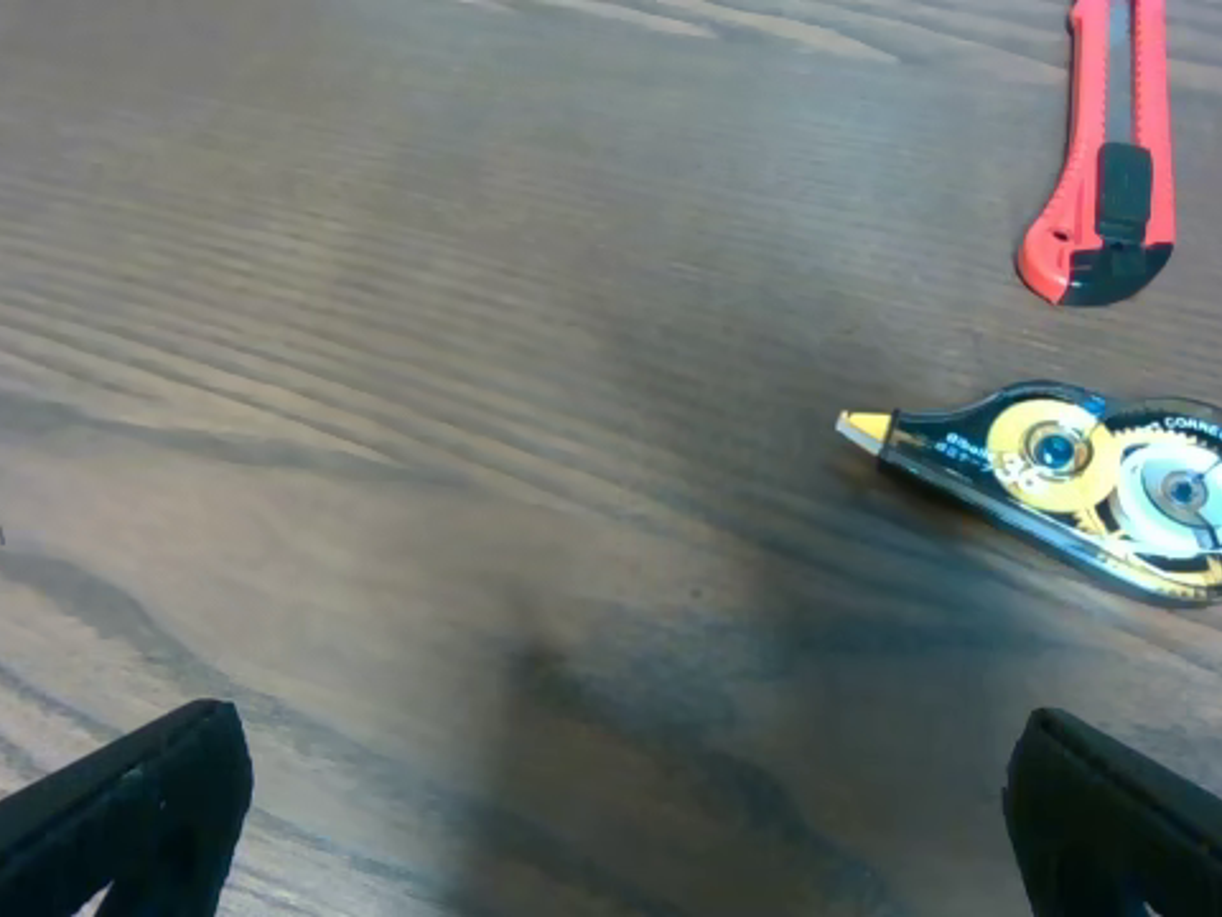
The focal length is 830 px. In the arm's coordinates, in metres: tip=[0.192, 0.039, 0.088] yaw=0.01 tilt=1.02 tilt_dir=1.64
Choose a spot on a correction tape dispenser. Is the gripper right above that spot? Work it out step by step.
Correction tape dispenser: pixel (1101, 477)
Spot straight below the gripper: (653, 858)
Offset right in the picture: about 0.112 m
Offset up in the picture: about 0.083 m
Picture right, in the arm's axes = (cos(yaw), sin(yaw)) = (cos(0.01), sin(0.01)) = (1.000, 0.010)
Picture up, in the arm's axes = (-sin(yaw), cos(yaw)) = (-0.010, 1.000)
Move = offset right * picture right + offset up * picture up = 0.112 * (1.000, 0.010) + 0.083 * (-0.010, 1.000) = (0.111, 0.084) m
New position = tip + move = (0.192, 0.039) + (0.111, 0.084) = (0.303, 0.123) m
Distance to move = sqrt(0.111^2 + 0.084^2) = 0.139 m
Lined up (within 0.02 m)? 0.139 >= 0.02, so no
